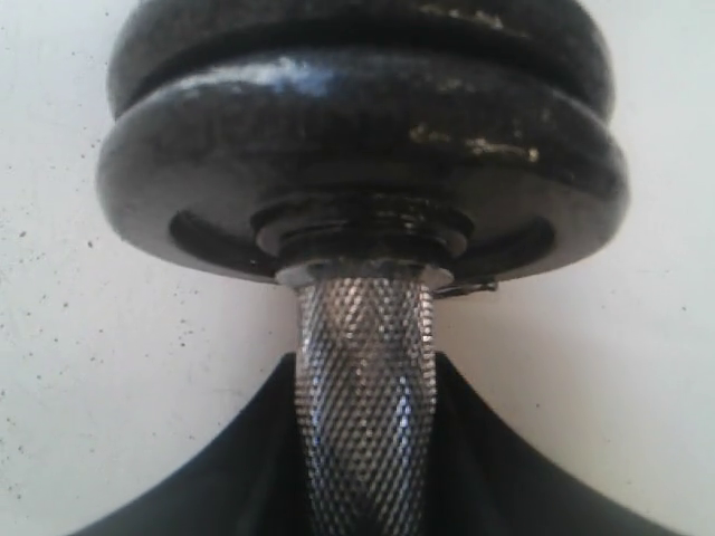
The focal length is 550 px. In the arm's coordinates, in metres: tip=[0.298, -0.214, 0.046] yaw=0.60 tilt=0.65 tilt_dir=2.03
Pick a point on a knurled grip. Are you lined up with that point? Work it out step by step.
Knurled grip: at (365, 390)
Going straight down, the gripper lands at: (363, 389)
Error right in the image ~ -0.004 m
Error up in the image ~ -0.001 m
Image right, in the arm's axes = (cos(yaw), sin(yaw)) = (cos(0.60), sin(0.60)) = (0.825, 0.565)
Image up, in the arm's axes = (-sin(yaw), cos(yaw)) = (-0.565, 0.825)
Move = error right * image right + error up * image up = -0.004 * (0.825, 0.565) + (-0.001) * (-0.565, 0.825) = (-0.003, -0.003) m
Goal = tip + move = (0.298, -0.214) + (-0.003, -0.003) = (0.295, -0.217) m
Length of the move = sqrt((-0.003)**2 + (-0.003)**2) = 0.004 m
Lined up (within 0.02 m)? 0.004 < 0.02, so yes
